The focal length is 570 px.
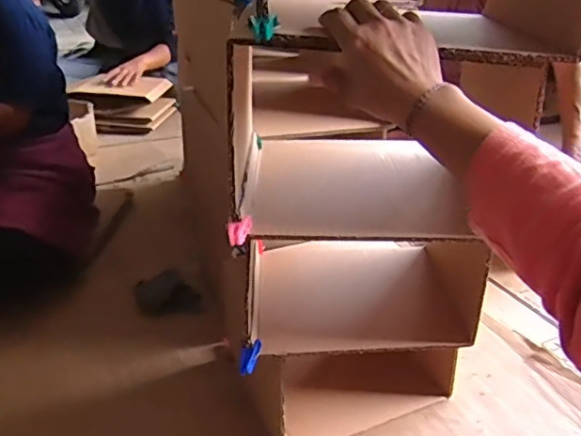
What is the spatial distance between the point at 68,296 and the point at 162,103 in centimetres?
100.5

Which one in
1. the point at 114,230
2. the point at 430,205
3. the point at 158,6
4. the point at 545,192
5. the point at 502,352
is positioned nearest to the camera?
the point at 545,192

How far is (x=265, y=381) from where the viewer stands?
0.919 meters

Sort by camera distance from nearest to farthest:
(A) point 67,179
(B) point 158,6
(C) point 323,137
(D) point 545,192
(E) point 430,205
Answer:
(D) point 545,192, (E) point 430,205, (C) point 323,137, (A) point 67,179, (B) point 158,6

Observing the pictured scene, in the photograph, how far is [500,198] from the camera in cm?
39.8

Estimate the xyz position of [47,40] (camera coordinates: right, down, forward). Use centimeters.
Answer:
(-47.8, -35.1, 117.3)

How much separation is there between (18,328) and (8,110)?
402mm

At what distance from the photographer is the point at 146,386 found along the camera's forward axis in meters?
0.923

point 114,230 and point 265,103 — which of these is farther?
point 114,230

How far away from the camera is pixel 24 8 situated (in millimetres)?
1138

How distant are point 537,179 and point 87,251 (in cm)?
102.6

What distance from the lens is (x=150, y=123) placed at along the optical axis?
6.331 feet

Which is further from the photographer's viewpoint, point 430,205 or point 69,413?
point 69,413

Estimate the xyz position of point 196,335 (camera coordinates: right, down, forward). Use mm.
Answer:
(-170, 217, 1061)

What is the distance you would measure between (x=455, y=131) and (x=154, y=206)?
1.227m

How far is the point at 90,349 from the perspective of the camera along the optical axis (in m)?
0.994

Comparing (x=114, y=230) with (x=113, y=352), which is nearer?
(x=113, y=352)

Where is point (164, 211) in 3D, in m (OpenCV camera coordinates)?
(-0.334, -0.016, 1.551)

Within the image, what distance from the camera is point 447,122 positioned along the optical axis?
0.433 metres

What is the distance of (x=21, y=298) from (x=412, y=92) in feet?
2.999

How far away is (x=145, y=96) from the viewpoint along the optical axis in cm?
198.0

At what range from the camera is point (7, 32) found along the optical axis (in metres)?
1.107

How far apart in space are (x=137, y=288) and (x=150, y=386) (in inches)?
11.03
